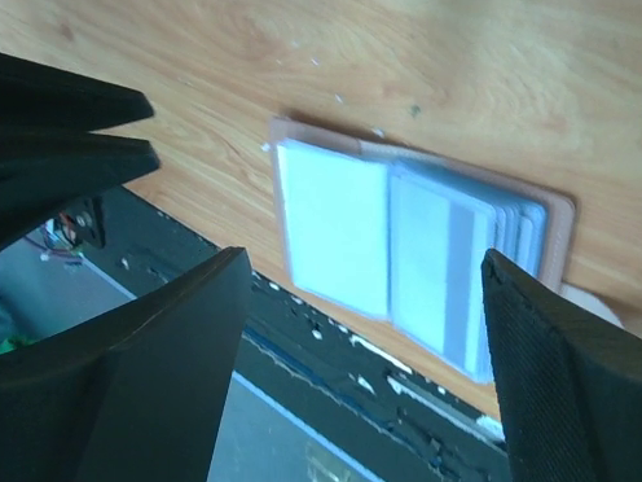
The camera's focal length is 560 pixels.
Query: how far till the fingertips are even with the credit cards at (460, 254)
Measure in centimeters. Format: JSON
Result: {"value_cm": 5.1}
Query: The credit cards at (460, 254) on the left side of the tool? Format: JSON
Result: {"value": false}
